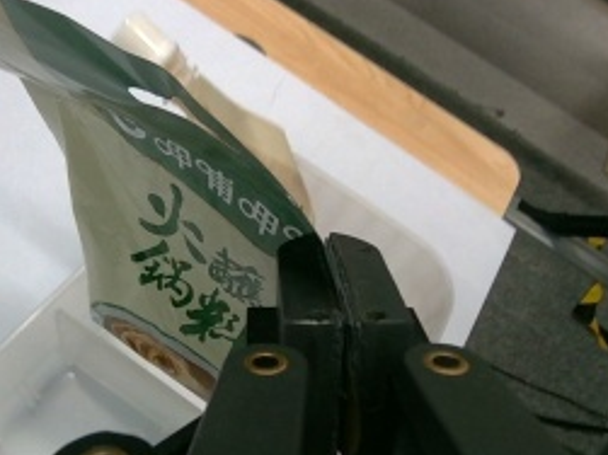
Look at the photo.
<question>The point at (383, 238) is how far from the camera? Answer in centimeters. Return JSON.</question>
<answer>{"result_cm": 25.5}</answer>
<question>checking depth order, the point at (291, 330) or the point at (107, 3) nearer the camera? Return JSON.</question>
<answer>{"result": "point at (291, 330)"}</answer>
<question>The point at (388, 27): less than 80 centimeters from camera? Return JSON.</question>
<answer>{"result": false}</answer>
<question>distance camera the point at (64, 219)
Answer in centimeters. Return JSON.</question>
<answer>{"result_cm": 29.4}</answer>
